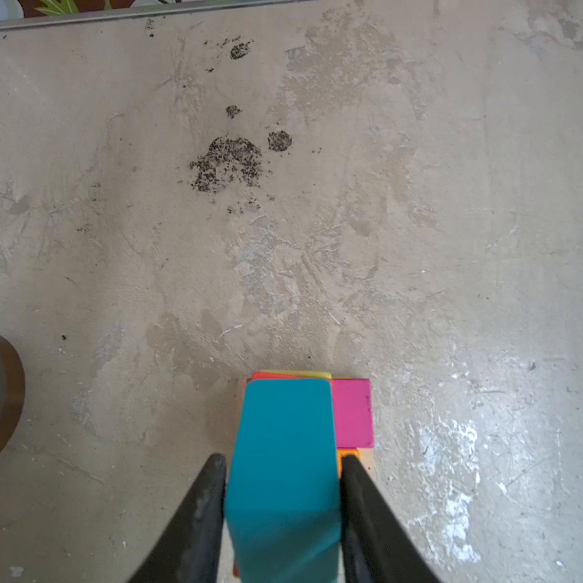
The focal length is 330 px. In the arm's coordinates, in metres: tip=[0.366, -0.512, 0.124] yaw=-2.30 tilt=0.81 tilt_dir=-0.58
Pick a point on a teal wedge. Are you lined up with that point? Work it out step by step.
Teal wedge: at (283, 487)
Going straight down, the gripper lands at: (278, 478)
Gap right in the image ≈ 0.004 m
Gap up in the image ≈ 0.001 m
Image right, in the arm's axes = (cos(yaw), sin(yaw)) = (cos(-2.30), sin(-2.30)) = (-0.666, -0.746)
Image up, in the arm's axes = (-sin(yaw), cos(yaw)) = (0.746, -0.666)
Move = gap right × image right + gap up × image up = 0.004 × (-0.666, -0.746) + 0.001 × (0.746, -0.666) = (-0.002, -0.004) m
Target = tip + move = (0.366, -0.512) + (-0.002, -0.004) = (0.364, -0.516) m
Length of the move = √((-0.002)² + (-0.004)²) = 0.004 m
Lined up (within 0.02 m)? 0.004 < 0.02, so yes
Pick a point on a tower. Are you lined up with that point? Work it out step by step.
Tower: at (352, 412)
Going straight down, the gripper lands at: (278, 478)
Gap right in the image ≈ 0.027 m
Gap up in the image ≈ 0.016 m
Image right, in the arm's axes = (cos(yaw), sin(yaw)) = (cos(-2.30), sin(-2.30)) = (-0.666, -0.746)
Image up, in the arm's axes = (-sin(yaw), cos(yaw)) = (0.746, -0.666)
Move = gap right × image right + gap up × image up = 0.027 × (-0.666, -0.746) + 0.016 × (0.746, -0.666) = (-0.006, -0.031) m
Target = tip + move = (0.366, -0.512) + (-0.006, -0.031) = (0.360, -0.543) m
Length of the move = √((-0.006)² + (-0.031)²) = 0.032 m
Lined up (within 0.02 m)? 0.032 ≥ 0.02, so no
